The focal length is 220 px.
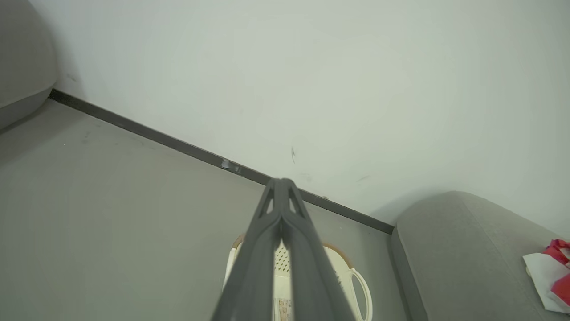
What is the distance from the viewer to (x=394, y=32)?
47.1 cm

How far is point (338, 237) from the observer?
73.6cm

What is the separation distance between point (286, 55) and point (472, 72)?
442 mm

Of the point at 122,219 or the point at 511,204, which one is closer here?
the point at 122,219

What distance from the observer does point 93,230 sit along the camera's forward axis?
448 millimetres

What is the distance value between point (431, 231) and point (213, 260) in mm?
591

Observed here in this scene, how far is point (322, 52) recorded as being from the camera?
517 millimetres

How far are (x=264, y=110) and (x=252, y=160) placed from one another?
0.633ft

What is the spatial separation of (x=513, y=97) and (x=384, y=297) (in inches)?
25.20

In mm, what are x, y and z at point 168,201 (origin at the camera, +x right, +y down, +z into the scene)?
(-309, 126, 574)

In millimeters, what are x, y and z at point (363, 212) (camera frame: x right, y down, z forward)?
(300, 224, 825)

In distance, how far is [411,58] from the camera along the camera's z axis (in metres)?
0.497

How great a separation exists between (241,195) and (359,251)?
0.437 m

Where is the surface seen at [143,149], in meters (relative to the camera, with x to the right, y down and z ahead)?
(-0.436, -0.015, 0.664)

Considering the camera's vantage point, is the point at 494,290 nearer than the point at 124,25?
Yes

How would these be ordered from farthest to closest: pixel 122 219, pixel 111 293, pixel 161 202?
1. pixel 161 202
2. pixel 122 219
3. pixel 111 293

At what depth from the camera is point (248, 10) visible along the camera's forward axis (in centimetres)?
48.4

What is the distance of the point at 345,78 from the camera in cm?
54.4

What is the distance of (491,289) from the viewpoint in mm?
420

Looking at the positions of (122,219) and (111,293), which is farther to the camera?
(122,219)

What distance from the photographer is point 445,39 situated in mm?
464

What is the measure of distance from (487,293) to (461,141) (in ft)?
1.237

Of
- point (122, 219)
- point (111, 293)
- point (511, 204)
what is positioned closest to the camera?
point (111, 293)
